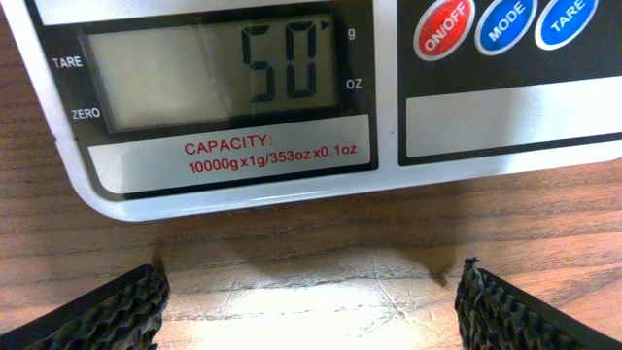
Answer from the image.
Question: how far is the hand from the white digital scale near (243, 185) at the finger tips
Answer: about 3.9 cm

